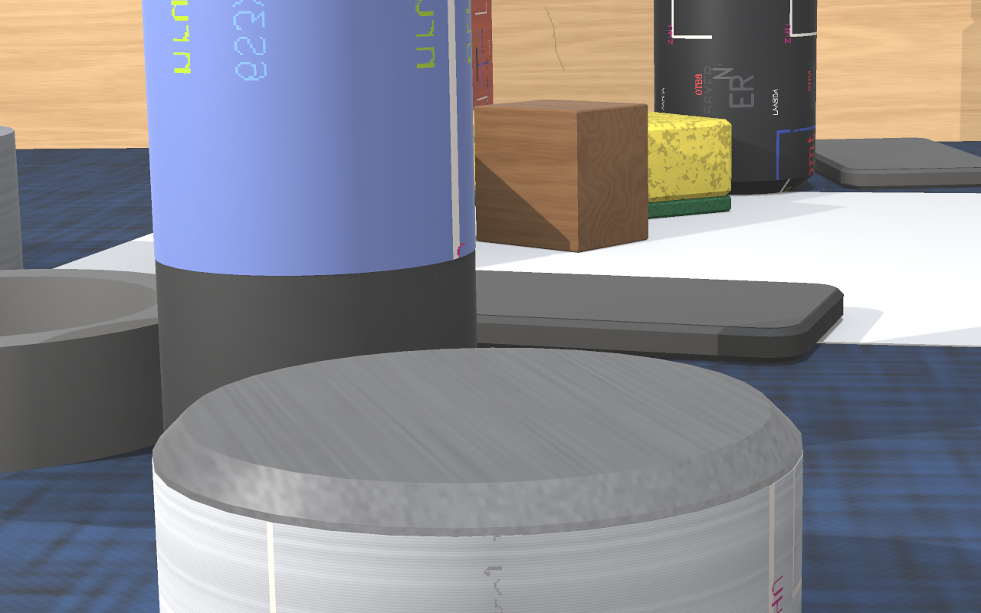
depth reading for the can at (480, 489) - 212 mm
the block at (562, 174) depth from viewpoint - 614 mm
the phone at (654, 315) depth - 457 mm
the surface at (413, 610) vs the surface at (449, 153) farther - the surface at (449, 153)
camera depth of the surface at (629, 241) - 633 mm
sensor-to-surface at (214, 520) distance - 223 mm
